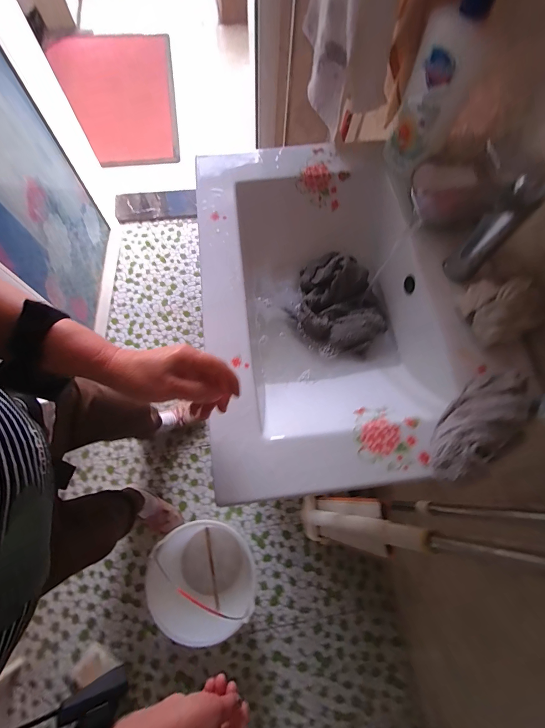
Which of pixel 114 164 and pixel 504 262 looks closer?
pixel 504 262

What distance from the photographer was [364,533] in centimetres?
68.3

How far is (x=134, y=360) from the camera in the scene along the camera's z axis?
0.305 m

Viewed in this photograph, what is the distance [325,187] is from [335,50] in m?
0.204

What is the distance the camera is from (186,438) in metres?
1.200

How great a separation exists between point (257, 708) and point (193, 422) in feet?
3.001

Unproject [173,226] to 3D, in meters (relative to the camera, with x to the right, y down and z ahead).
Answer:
(-0.476, -0.664, 1.512)

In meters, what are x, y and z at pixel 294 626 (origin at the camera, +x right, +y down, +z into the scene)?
(0.074, 0.866, 1.035)

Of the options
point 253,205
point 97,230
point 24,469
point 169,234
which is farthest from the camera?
point 169,234

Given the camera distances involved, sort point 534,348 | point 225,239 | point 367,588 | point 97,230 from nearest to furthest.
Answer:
point 534,348 → point 225,239 → point 367,588 → point 97,230

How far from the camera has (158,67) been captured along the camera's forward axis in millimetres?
2027

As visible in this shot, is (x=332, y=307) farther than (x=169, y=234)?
No

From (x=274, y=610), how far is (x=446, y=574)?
1.836 ft

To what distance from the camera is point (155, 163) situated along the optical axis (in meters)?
1.671

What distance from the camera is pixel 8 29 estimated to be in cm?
124.5

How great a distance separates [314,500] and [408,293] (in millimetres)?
818

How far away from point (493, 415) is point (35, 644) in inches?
56.75

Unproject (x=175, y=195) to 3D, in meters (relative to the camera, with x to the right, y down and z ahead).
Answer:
(-0.490, -0.847, 1.573)

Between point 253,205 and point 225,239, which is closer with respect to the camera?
point 225,239

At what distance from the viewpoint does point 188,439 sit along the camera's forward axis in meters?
1.200

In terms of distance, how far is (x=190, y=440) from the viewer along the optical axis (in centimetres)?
119.8

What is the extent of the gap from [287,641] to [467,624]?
0.547 meters

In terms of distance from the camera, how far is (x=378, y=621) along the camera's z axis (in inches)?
41.06
